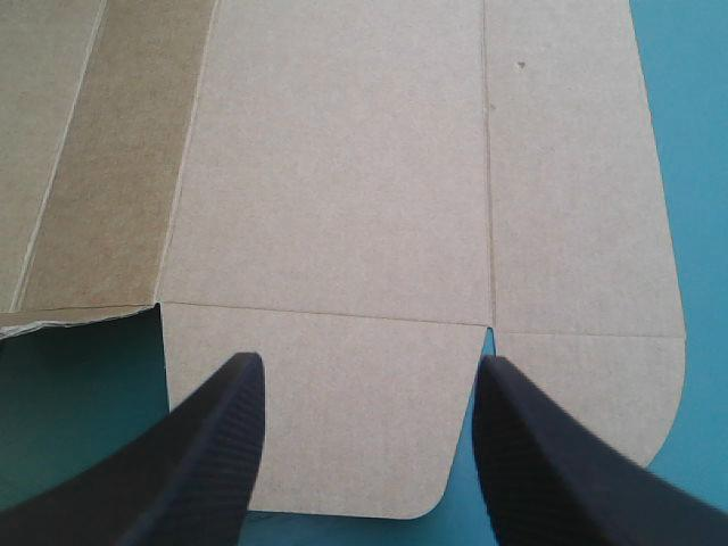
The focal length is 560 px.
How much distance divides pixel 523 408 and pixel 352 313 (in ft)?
0.714

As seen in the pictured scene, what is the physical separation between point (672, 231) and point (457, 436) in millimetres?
173

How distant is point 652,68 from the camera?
0.371m

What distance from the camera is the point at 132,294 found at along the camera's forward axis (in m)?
0.310

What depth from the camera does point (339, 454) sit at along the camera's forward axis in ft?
0.905

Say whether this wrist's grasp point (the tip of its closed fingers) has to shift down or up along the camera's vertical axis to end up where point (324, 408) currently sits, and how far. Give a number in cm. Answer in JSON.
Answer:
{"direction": "down", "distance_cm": 5.0}

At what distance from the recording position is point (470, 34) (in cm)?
38.7

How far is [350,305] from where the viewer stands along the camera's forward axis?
1.020 feet

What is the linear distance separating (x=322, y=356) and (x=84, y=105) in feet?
0.780

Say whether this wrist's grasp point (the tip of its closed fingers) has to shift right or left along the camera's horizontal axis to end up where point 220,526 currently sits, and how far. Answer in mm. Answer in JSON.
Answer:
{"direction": "left", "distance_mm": 25}

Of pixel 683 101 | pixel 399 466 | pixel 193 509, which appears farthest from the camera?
pixel 683 101

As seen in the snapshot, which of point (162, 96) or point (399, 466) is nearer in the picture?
point (399, 466)

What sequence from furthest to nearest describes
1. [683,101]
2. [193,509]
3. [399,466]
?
[683,101], [399,466], [193,509]

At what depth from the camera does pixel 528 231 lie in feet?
1.080

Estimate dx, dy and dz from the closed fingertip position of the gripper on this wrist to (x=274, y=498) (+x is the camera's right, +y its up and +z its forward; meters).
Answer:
(-0.043, -0.086, 0.143)

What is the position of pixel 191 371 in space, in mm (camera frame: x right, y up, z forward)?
(-89, -64, 292)

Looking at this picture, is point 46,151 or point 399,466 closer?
point 399,466

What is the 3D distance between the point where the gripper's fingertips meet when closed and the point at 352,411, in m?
0.171

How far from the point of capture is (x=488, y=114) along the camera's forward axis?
0.362 m

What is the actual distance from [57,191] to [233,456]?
0.313 meters

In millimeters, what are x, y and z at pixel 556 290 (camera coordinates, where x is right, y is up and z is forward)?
(108, -25, 315)

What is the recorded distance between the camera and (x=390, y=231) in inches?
12.98

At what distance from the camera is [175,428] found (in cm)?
8.7

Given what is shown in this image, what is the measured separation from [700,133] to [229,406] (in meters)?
0.359

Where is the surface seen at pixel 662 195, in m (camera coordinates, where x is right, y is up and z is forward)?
(0.177, 0.031, 0.336)

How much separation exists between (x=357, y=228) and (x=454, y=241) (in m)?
0.057
